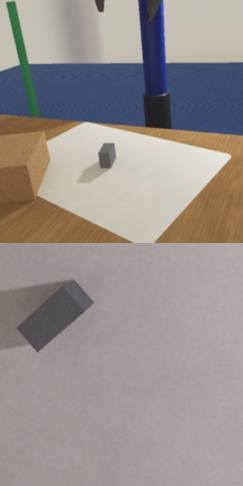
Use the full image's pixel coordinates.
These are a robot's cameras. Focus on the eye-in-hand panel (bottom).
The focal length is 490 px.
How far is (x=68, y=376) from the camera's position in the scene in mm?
396

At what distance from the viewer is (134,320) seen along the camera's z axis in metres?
0.38

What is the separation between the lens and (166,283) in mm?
363

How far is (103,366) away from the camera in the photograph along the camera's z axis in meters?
0.39

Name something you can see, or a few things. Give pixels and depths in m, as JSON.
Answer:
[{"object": "block", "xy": [55, 315], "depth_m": 0.345}]

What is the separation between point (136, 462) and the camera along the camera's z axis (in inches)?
16.10
